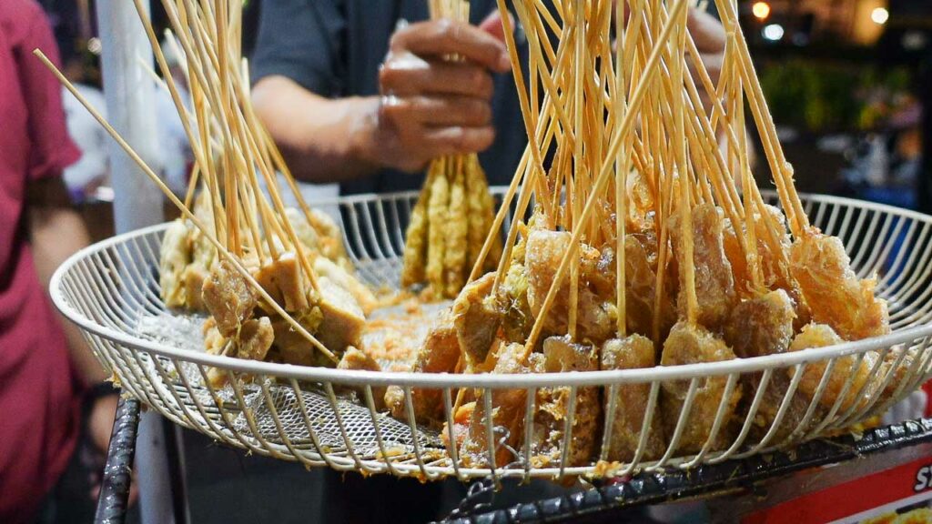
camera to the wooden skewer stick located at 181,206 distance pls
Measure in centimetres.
50.2 cm, roughly.
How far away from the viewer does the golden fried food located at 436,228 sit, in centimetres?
It's roughly 71.2 cm from the lens.
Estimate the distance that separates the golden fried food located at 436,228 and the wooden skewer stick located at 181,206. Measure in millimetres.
My estimate is 243 mm.
